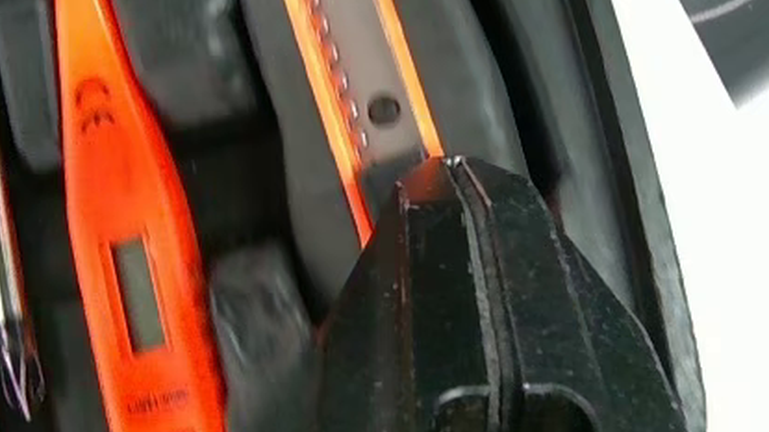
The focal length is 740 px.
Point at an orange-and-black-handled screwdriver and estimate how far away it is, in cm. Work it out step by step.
Pixel: (138, 256)
Edge pixels: (76, 268), (197, 243)
Apparent size = √((197 − 76)² + (268 − 243)²) = 124 px
True size ≈ 1.6 cm
Depth = focal length × true size / apparent size = 740 × 1.6 / 124 = 9.5 cm
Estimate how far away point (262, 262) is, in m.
0.103
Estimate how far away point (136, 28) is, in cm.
10.6
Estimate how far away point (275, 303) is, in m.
0.101
